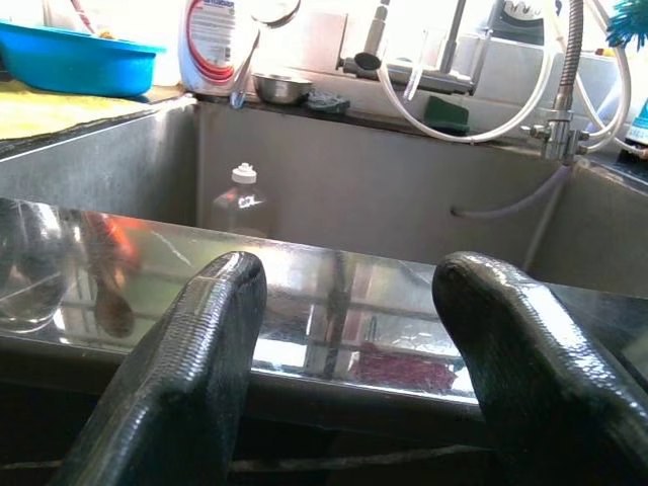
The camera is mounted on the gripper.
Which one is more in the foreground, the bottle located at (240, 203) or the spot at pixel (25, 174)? the spot at pixel (25, 174)
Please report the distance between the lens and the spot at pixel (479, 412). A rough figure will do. Maybe 10 cm.
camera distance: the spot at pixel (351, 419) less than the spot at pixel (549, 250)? yes
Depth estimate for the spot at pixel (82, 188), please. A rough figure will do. 32 cm or so.
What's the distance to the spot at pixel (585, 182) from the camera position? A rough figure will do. 52 cm from the camera.
